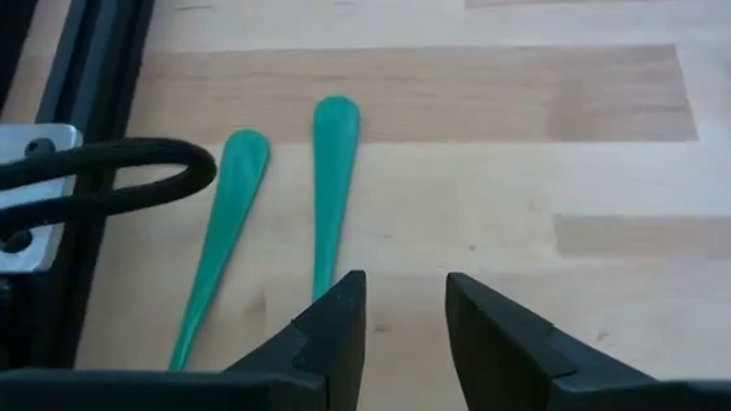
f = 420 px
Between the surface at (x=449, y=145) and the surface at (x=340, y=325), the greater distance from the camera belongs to the surface at (x=449, y=145).
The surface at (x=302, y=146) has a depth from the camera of 16.7 centimetres.
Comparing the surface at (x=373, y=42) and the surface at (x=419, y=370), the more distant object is the surface at (x=373, y=42).
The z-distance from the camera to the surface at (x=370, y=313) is 14.8 centimetres.
